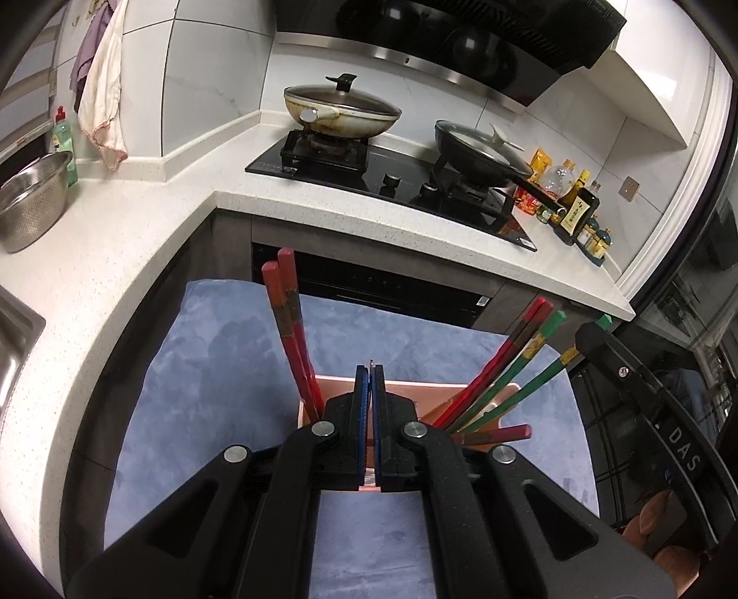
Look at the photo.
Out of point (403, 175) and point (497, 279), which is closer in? Point (497, 279).
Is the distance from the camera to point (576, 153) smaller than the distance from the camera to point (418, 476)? No.
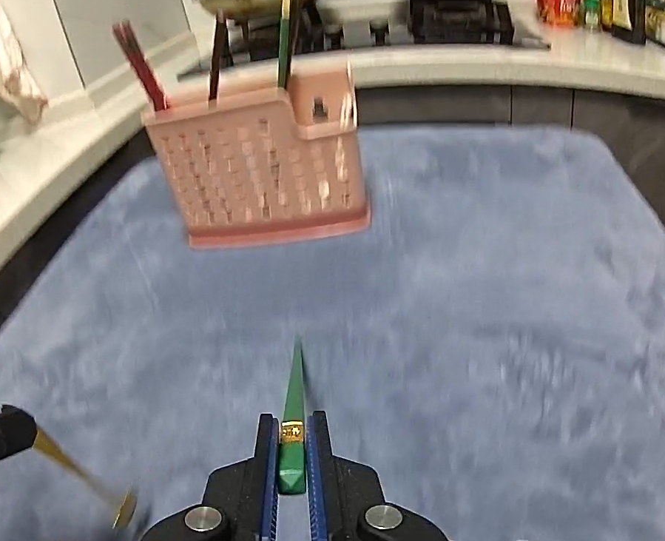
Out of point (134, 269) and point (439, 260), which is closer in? Point (439, 260).
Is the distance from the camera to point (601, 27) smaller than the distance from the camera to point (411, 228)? No.
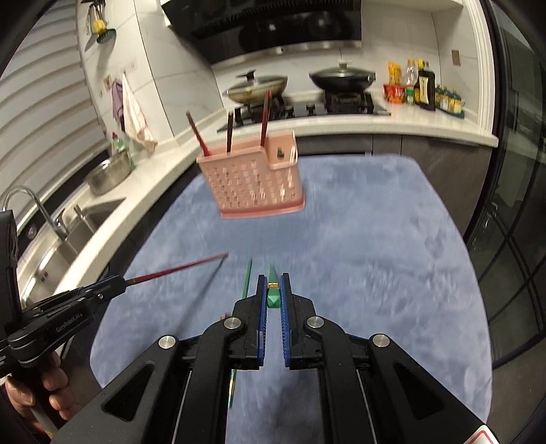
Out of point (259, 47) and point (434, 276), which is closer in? Point (434, 276).
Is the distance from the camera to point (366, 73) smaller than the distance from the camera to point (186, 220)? No.
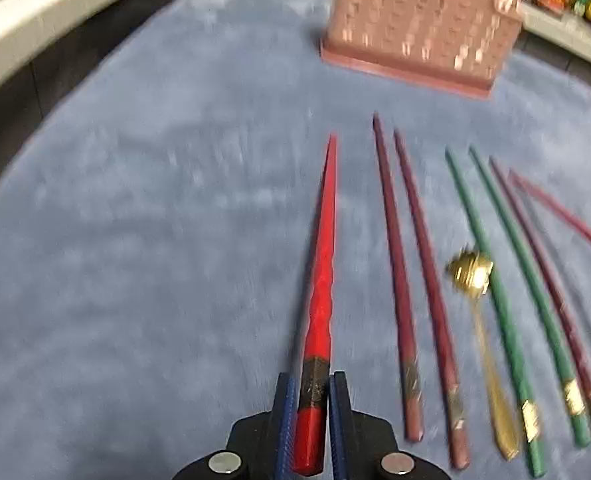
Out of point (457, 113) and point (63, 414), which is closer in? Point (63, 414).
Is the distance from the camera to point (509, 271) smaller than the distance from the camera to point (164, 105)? Yes.
